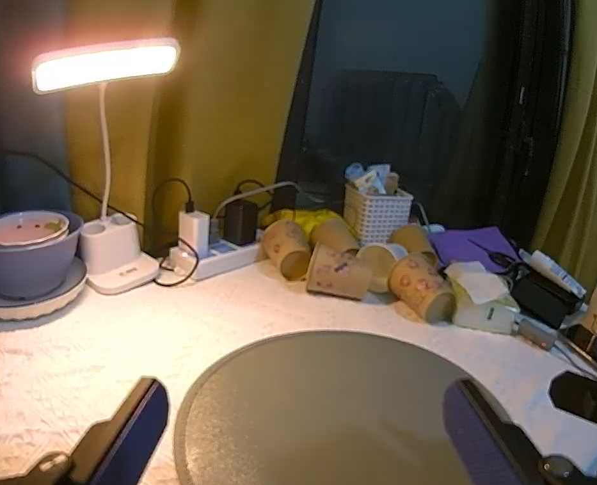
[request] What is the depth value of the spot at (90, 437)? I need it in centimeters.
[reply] 7.7 centimeters
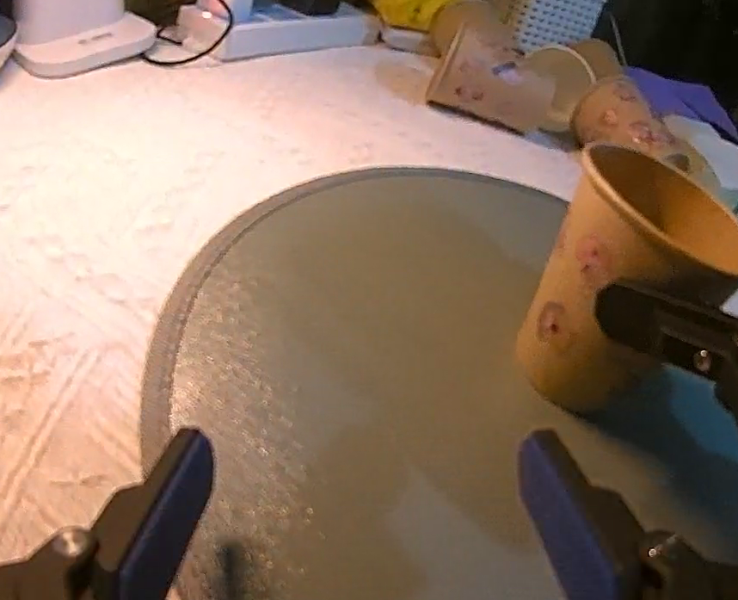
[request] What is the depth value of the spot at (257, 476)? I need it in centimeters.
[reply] 14.1 centimeters
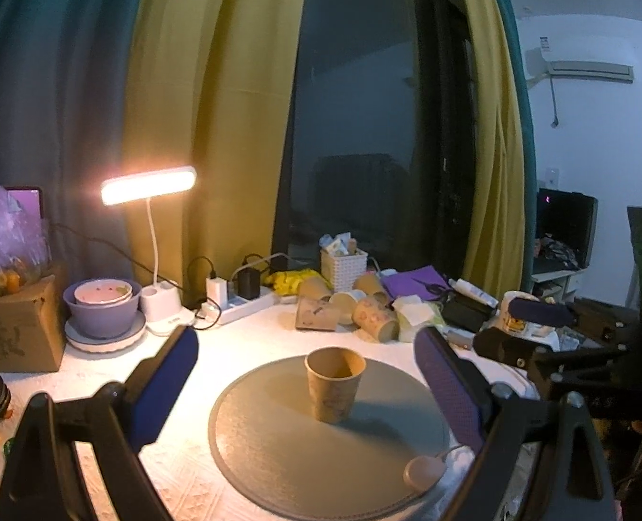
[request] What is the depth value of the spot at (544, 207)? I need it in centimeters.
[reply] 154.4 centimeters
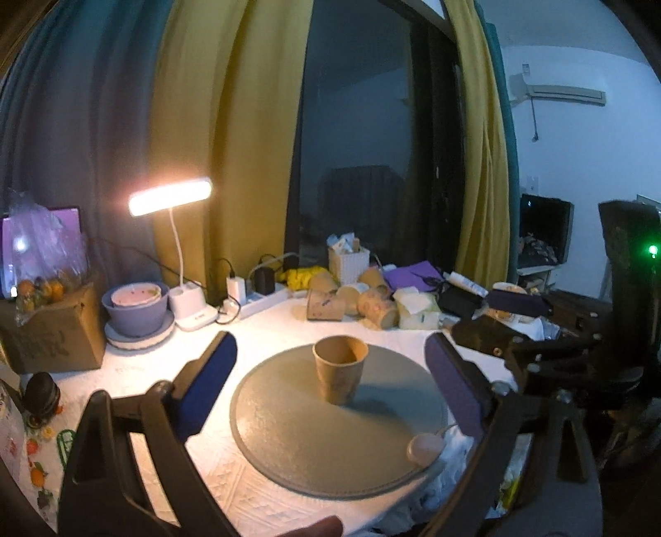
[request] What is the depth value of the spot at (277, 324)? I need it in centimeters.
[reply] 55.5 centimeters
